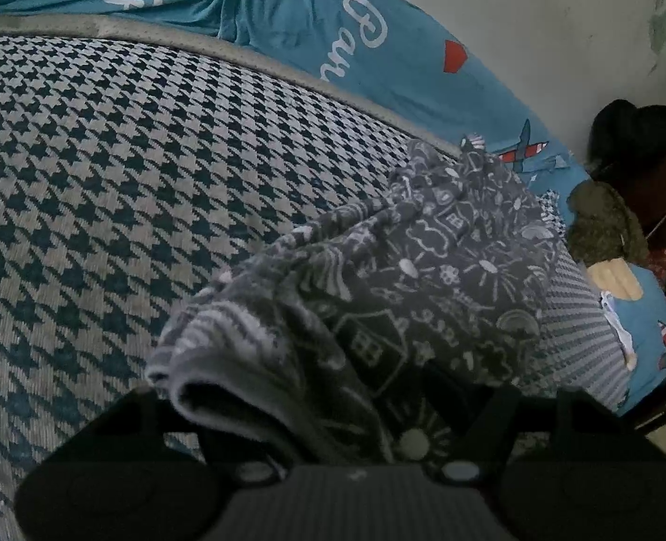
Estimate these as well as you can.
Please estimate how far the pale wall near [561, 33] lies from the blue sheet near [373, 33].
=> 503 mm
What is the Euclidean distance between point [568, 257] and the checked blanket near [115, 173]?
=> 854 mm
Depth estimate for the blue sheet near [373, 33], please.
=> 391 mm
How much distance lies between point [255, 62] and point [569, 185], point to point?
=> 838 mm
How much distance lies between point [200, 120] and point [301, 87], point to point?
=> 182 mm
